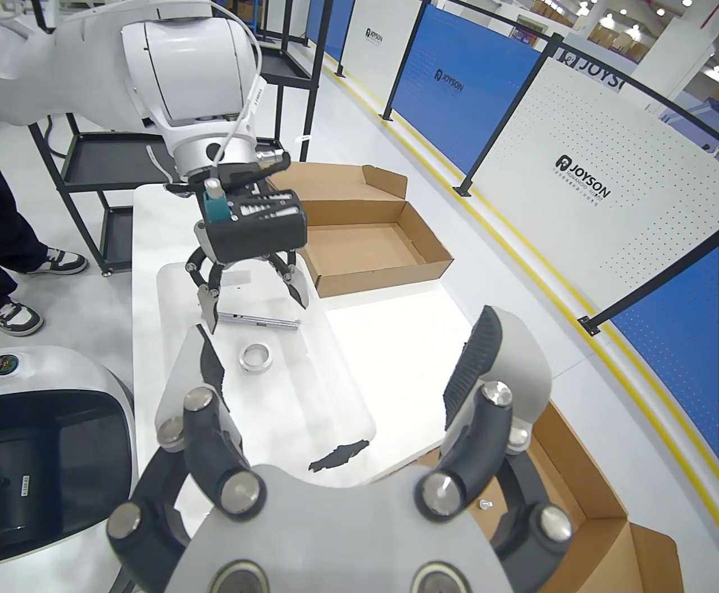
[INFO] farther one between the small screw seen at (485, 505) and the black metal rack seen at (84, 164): the black metal rack
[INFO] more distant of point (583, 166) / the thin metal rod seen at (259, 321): point (583, 166)
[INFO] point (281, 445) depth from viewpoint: 347 millimeters
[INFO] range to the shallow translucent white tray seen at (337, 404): 395 millimeters
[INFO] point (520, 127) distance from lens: 1982 millimeters
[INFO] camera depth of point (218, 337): 410 millimeters
